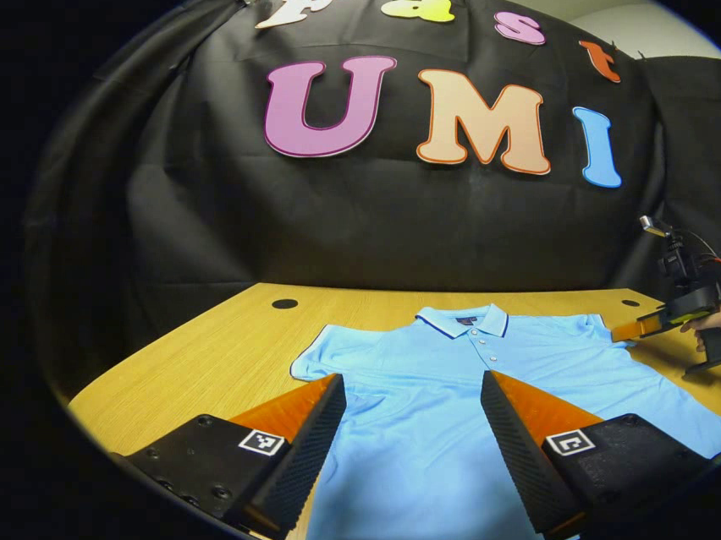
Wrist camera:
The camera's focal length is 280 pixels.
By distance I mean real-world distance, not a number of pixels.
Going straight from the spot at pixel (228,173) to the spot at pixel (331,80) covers 13 inches.
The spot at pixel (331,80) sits 19 inches from the camera.
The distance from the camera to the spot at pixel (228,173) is 22 inches.
